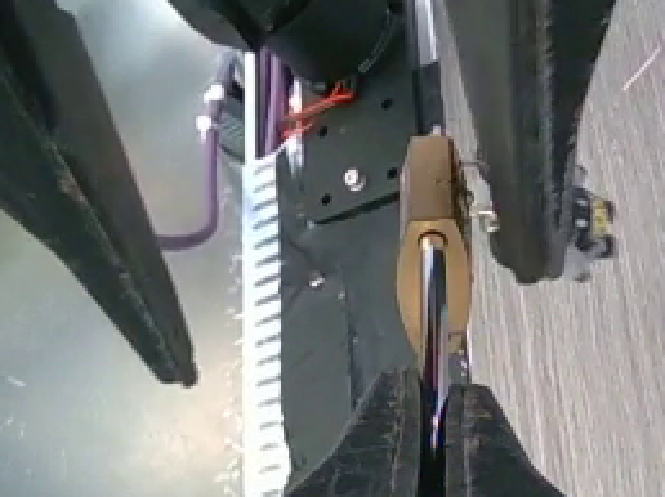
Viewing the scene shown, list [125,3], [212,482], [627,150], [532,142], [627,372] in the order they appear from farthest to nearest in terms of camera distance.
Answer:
[125,3] > [212,482] > [627,150] > [627,372] > [532,142]

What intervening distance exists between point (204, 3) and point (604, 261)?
0.659ft

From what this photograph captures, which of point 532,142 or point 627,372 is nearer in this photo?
point 532,142

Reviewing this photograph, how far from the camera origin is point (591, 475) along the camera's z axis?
38.2cm

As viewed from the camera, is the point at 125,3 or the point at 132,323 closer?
the point at 132,323

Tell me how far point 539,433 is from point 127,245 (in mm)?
282

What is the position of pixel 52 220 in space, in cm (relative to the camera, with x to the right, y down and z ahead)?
(-3.8, -0.4, 14.5)

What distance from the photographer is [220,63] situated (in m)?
0.61

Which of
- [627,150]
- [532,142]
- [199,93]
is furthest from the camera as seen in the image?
[199,93]

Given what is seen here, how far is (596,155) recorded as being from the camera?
1.406ft

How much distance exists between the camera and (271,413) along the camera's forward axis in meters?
0.49

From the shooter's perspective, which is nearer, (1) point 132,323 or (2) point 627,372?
(1) point 132,323

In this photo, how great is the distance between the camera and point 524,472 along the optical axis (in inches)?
3.95

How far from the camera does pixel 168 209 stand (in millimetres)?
601

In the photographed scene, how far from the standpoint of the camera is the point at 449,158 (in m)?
0.17

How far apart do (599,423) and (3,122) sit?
0.30 m

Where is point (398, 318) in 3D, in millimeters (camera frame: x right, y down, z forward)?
(31, 32, 465)

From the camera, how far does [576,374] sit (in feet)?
1.31

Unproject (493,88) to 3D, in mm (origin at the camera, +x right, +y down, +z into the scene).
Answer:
(26, -25, 158)

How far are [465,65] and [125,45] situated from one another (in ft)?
1.79

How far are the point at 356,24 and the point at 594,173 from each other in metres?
0.14

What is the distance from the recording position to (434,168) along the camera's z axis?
0.17 metres
